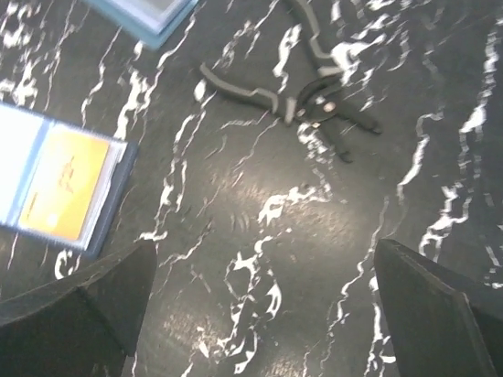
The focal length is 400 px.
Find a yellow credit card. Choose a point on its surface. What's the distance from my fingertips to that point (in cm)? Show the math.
Where the fingertips would meet: at (264, 247), depth ≈ 14.9 cm
Yellow credit card: at (73, 153), depth ≈ 33.5 cm
Forward = object depth − fingertip depth = 33.5 − 14.9 = 18.6 cm
Right of the fingertips ≈ -16.4 cm
Down from the fingertips ≈ -5.5 cm
Distance = √(forward² + right² + down²) = √(18.6² + (-16.4)² + (-5.5)²) = 25.4 cm
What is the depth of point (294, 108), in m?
0.342
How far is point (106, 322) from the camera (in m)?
0.103
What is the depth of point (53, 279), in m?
0.332
